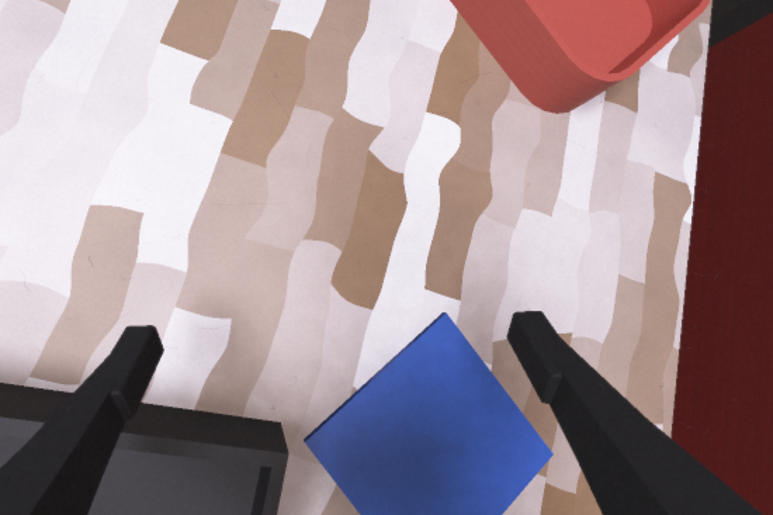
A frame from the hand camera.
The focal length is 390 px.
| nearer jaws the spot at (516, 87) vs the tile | the tile |
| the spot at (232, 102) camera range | 6.4in |
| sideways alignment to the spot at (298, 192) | left: 0.5in |
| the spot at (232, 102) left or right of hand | left |
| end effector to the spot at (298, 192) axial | 2.8in |
